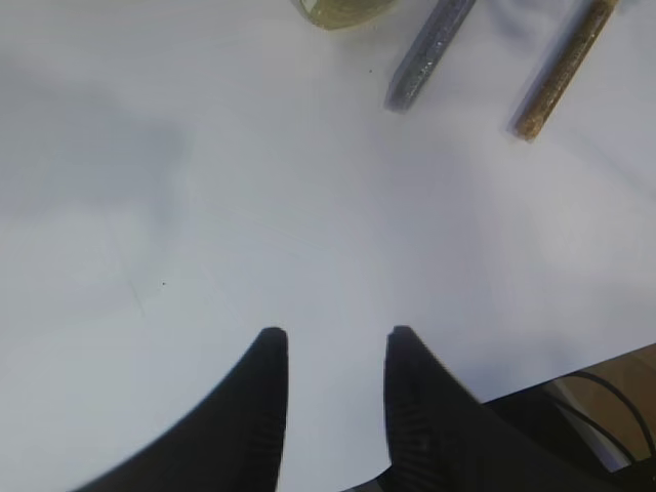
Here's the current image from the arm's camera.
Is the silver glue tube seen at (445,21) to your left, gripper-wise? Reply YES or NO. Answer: NO
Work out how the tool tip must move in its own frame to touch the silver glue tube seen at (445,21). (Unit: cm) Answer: Right by 6.6 cm / up by 8.0 cm / forward by 22.9 cm.
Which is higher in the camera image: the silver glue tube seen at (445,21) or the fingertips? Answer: The silver glue tube seen at (445,21).
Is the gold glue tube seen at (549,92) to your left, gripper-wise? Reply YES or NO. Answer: NO
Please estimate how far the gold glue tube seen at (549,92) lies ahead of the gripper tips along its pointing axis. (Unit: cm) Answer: About 23.5 cm.
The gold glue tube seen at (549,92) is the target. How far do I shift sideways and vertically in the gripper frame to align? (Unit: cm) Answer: Right by 13.8 cm / up by 3.8 cm.
